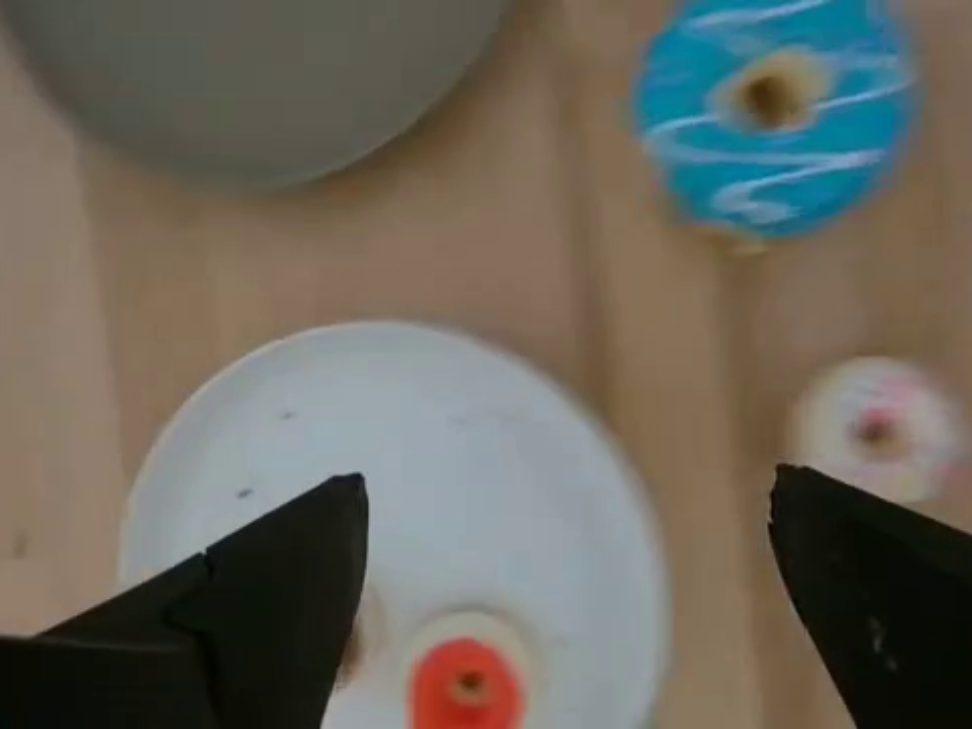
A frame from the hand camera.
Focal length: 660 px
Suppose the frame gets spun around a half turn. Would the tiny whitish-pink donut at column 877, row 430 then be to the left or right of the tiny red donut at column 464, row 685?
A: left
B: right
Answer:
A: left
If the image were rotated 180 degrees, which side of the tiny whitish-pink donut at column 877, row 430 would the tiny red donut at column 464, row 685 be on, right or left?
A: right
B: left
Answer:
A: right
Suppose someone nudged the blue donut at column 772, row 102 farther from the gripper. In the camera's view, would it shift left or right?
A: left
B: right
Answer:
B: right
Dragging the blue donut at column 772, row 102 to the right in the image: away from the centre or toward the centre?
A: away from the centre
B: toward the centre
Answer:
A: away from the centre
